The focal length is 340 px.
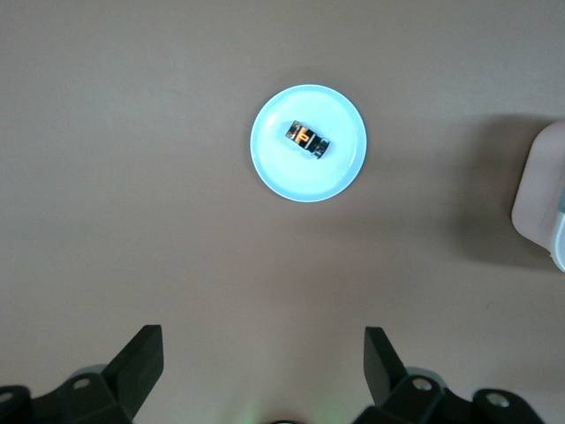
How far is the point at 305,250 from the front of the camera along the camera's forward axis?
0.612m

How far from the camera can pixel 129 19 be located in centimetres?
52.6

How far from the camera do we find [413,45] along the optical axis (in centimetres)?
52.9

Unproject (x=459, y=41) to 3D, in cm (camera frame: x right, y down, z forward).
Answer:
(27.1, -27.0, 52.6)

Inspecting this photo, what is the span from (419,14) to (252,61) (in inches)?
10.49

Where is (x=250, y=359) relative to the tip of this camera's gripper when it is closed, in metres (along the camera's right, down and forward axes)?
(-0.058, 0.218, 0.504)

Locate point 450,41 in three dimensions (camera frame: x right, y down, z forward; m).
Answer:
(0.257, -0.270, 0.527)

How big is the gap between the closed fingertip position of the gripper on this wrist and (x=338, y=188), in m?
0.431

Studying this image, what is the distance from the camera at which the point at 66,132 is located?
0.569 metres

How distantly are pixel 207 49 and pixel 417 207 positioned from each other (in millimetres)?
432

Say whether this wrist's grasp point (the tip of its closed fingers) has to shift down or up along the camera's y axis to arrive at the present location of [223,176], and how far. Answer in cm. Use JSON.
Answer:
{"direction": "up", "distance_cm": 12.9}

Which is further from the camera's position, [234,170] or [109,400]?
[234,170]

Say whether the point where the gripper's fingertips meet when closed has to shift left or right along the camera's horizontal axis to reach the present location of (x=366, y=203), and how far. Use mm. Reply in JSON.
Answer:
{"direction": "right", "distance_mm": 151}

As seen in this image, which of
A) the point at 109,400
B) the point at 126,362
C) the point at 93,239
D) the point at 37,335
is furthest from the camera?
the point at 37,335

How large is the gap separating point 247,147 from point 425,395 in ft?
1.676

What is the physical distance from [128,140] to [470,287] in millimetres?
657

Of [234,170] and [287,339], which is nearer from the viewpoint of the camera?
[234,170]

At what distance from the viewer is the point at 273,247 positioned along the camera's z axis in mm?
612

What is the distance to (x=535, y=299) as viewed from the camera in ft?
2.052

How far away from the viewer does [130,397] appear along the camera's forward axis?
12.0 centimetres

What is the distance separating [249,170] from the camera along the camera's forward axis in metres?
0.580

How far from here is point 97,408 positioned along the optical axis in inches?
3.48

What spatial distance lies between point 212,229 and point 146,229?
0.385ft

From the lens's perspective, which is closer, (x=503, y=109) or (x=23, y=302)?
(x=503, y=109)

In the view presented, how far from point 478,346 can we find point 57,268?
809 mm

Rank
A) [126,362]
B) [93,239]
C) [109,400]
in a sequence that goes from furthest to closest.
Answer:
[93,239] → [126,362] → [109,400]

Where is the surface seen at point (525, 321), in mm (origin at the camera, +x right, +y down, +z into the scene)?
(452, 200, 638)
